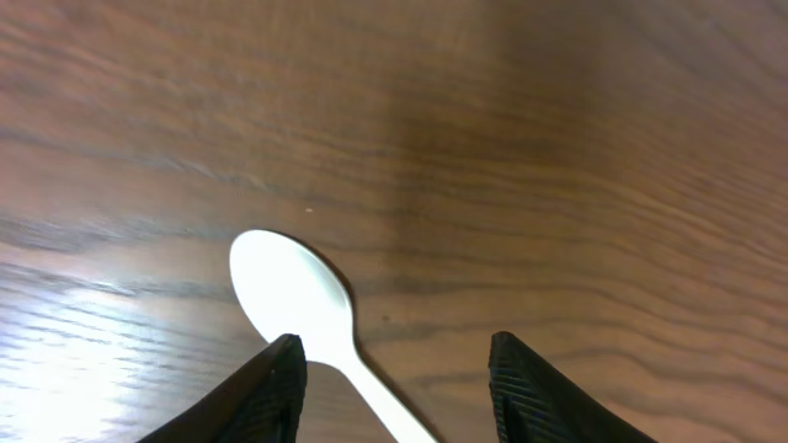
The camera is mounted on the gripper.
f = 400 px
aligned with the spoon within 2 cm?
No

Let me know the depth of the spoon. (in cm) Number only.
16.8

